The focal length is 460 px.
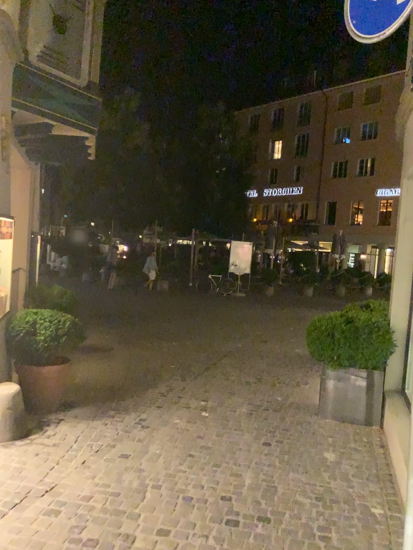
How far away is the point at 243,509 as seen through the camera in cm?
293

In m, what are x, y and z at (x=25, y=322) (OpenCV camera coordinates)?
(-1.73, 0.51, 4.41)

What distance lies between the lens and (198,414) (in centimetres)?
463

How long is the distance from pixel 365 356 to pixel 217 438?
1.68 m

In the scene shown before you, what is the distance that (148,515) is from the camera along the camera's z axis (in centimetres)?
281

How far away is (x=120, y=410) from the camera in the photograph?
466 centimetres

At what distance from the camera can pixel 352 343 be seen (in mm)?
4664

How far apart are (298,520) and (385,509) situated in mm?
632

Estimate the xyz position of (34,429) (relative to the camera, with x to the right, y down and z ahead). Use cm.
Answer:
(-152, 143, 408)

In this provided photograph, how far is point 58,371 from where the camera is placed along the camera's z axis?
454 cm

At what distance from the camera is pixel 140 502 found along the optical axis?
295 cm

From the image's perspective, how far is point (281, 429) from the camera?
4.36 meters

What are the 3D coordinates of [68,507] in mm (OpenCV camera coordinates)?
(-850, 1480, 2852)

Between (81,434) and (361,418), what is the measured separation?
2.77 metres

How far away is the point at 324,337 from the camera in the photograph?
4.92 m
